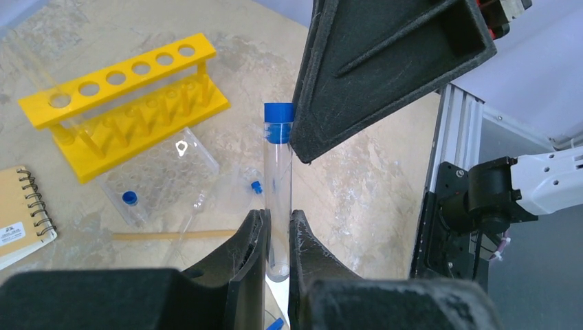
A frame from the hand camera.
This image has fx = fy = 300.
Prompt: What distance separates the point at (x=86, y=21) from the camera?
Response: Around 481 mm.

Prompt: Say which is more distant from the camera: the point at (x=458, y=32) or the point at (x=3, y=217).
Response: the point at (x=3, y=217)

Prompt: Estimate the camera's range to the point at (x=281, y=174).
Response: 125 mm from the camera.

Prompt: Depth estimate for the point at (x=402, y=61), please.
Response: 113 mm from the camera.

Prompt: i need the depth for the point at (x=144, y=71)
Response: Approximately 380 mm.

